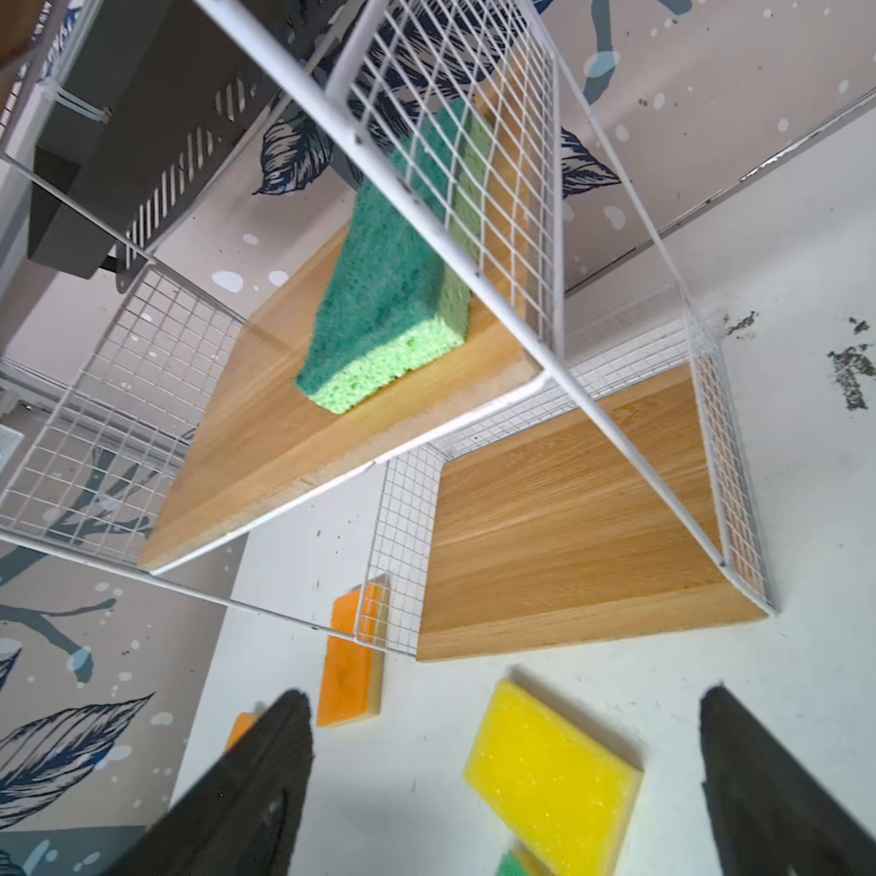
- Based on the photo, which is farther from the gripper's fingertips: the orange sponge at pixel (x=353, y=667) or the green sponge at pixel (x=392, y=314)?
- The orange sponge
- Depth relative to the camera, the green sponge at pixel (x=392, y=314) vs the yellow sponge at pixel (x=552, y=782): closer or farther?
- Closer
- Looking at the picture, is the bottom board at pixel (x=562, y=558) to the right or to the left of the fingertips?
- Right
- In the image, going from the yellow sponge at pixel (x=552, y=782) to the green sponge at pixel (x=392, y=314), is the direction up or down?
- Up
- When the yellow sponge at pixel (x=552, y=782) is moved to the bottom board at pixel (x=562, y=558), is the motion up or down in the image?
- Up
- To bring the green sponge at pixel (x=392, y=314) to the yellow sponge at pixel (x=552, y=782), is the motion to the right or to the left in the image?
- Right
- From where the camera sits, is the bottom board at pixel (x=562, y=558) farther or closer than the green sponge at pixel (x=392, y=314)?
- Farther
